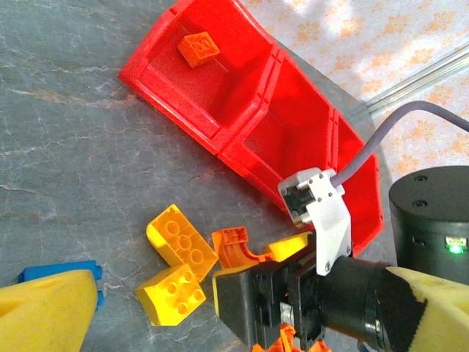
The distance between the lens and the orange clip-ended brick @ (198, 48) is 14.1 in.
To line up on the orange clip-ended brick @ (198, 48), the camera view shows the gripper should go up.
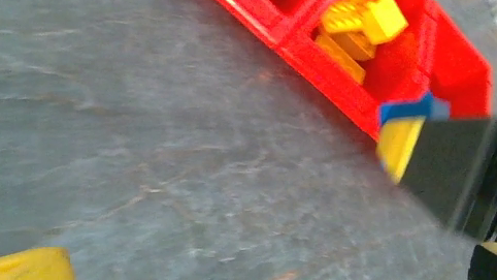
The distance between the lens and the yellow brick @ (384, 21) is 16.4 in.
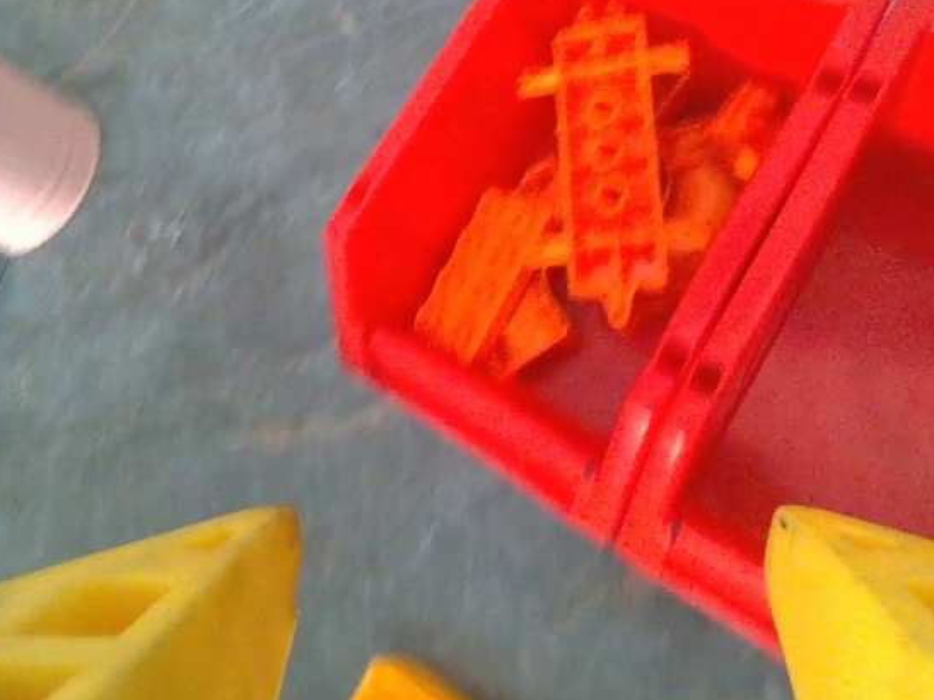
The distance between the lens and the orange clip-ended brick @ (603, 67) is 9.2 in.
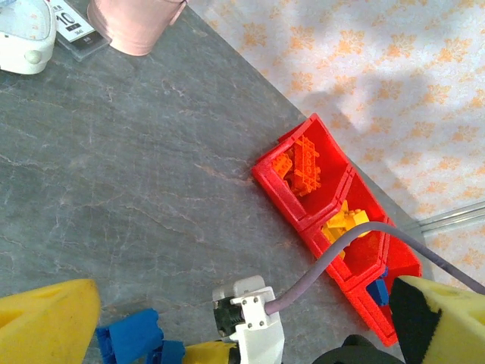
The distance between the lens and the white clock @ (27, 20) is 11.1 in.
